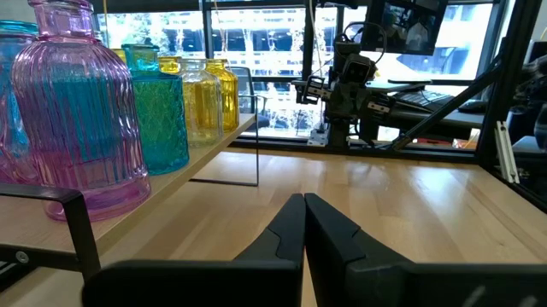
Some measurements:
In this image, the depth of the point at (326, 135) is roughly 807 millimetres.
The point at (8, 208) lies at roughly 172 millimetres from the camera.
The distance between the lens and the point at (91, 49) is 159 millimetres.
The camera sees the point at (375, 184) at a depth of 576 millimetres.
Depth-wise, of the point at (372, 96) and the point at (414, 104), the nearer is the point at (372, 96).
Looking through the camera, the point at (458, 260) is about 360 millimetres away.
The direct distance between the point at (375, 184) and the point at (8, 208) works out to 552 millimetres.
